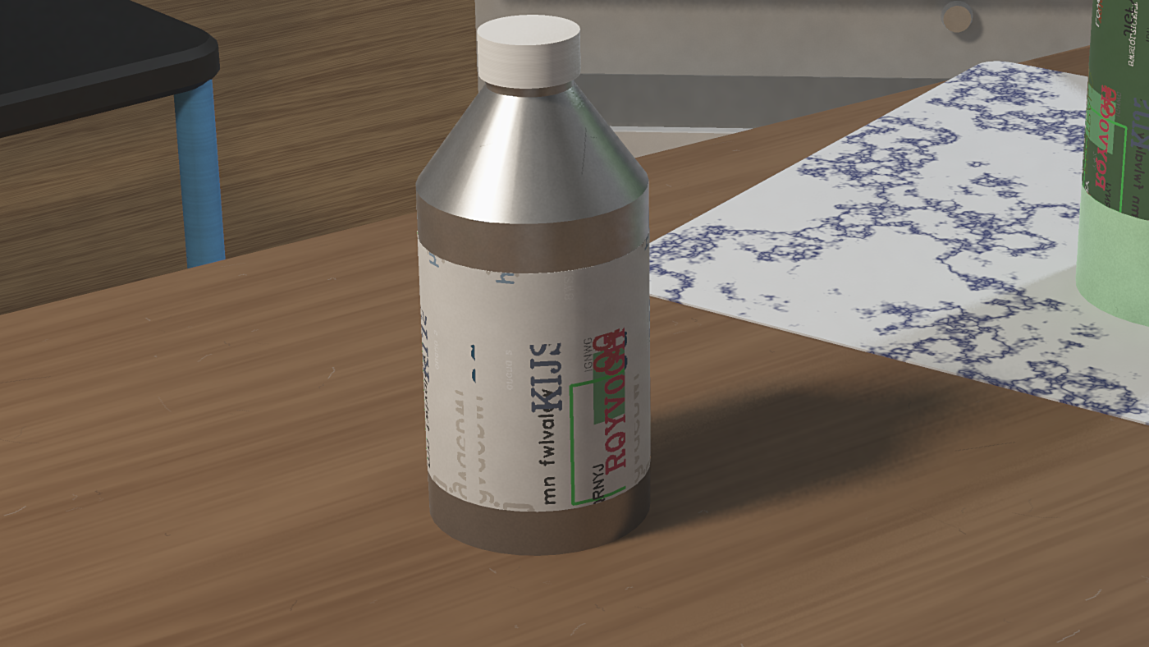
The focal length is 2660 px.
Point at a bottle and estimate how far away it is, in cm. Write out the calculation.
Position in the image: (535, 308)
Endpoints: (530, 15), (536, 555)
Apparent size = sqrt((536 - 530)^2 + (555 - 15)^2) = 540 px
True size: about 16.2 cm
Depth = focal length * true size / apparent size = 2660 * 16.2 / 540 = 79.8 cm
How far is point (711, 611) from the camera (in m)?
0.77
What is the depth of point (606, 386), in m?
0.79
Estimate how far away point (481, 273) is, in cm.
77.2
